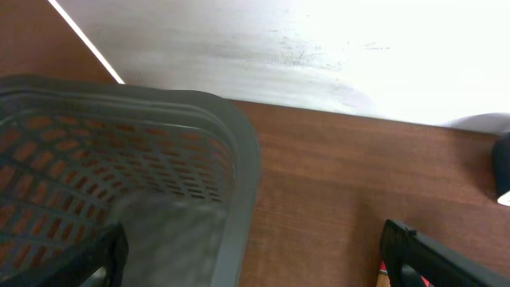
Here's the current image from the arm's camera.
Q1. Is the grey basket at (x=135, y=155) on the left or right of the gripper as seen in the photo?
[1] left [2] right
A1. 1

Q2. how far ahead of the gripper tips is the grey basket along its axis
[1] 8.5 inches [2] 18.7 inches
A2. 1

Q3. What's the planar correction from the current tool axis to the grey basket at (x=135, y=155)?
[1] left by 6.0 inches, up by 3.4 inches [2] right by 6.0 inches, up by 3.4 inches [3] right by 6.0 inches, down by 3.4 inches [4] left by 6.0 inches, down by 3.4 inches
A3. 4

